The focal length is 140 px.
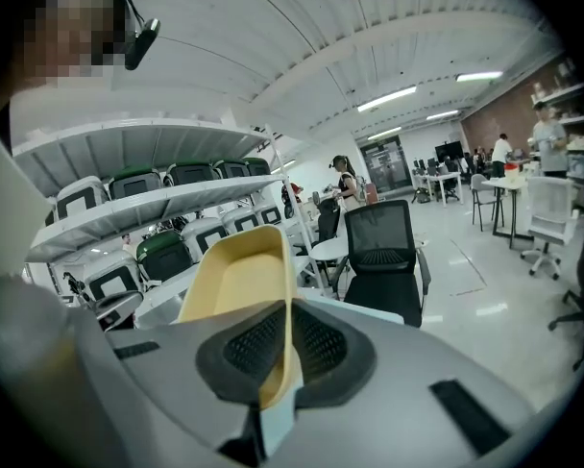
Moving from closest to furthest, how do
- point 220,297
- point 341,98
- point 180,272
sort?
point 220,297
point 180,272
point 341,98

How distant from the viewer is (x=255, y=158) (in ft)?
3.954

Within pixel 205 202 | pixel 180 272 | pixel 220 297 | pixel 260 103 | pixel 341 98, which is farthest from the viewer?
pixel 341 98

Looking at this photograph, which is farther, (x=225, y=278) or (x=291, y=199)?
(x=291, y=199)

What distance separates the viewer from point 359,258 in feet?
3.463

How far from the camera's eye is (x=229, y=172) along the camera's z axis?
925 mm

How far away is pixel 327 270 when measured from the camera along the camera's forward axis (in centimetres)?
198.8

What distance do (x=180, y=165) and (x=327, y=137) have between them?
14.563 ft

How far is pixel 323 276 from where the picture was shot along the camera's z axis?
205.4 centimetres

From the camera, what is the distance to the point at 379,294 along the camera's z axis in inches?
32.72

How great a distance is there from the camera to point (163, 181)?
2.104 feet

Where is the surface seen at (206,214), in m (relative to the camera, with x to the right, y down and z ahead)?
(-2.320, -0.507, 3.535)

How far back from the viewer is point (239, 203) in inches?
140.34

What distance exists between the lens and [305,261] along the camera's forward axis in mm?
1404

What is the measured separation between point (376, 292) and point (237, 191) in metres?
1.345

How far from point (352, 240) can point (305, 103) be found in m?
2.651

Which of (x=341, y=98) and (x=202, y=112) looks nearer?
(x=202, y=112)

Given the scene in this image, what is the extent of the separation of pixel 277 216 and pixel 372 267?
3.092 ft

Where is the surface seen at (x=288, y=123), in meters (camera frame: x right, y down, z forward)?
(-0.058, -2.309, 2.569)

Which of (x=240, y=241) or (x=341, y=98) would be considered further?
(x=341, y=98)

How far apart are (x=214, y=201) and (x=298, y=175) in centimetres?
408.4

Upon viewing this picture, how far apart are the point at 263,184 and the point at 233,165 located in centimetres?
31.6

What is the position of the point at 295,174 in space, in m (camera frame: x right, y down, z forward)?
(0.124, -2.089, 4.836)
